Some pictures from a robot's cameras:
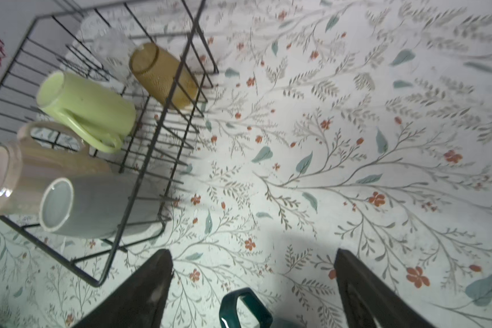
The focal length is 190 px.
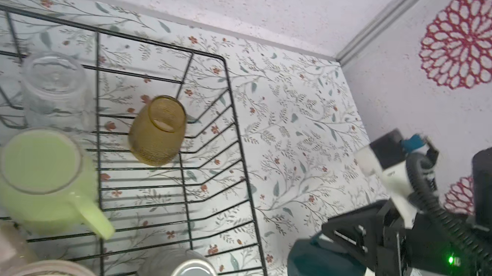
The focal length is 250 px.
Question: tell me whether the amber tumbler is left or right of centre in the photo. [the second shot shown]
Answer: Left

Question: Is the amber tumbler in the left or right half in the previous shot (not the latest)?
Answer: Left

